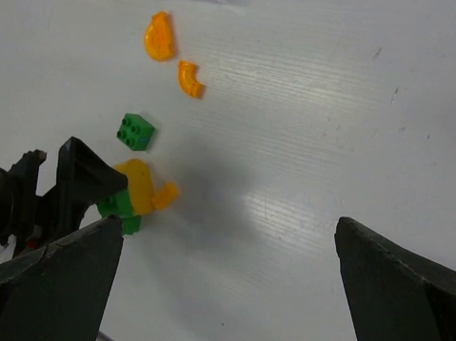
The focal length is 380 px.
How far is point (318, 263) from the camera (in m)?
0.342
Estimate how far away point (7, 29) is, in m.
0.553
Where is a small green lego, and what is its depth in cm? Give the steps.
Location: (134, 133)
Opposite edges: (121, 125), (150, 139)
Size in pixels = √((150 − 121)² + (139 − 125)²) = 32 px
True size ≈ 3.6 cm
Distance = focal length × true size ÷ size in pixels = 380 × 3.6 ÷ 32 = 42.8 cm
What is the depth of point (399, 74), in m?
0.297
